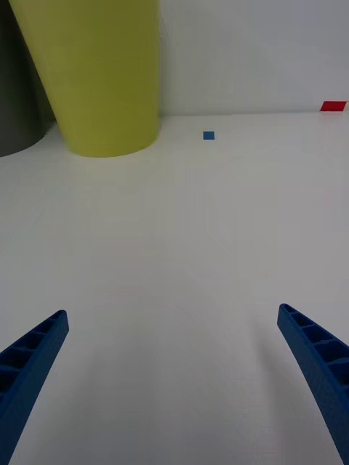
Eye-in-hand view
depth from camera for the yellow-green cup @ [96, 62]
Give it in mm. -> The camera sees the yellow-green cup @ [96, 62] at a depth of 348 mm.
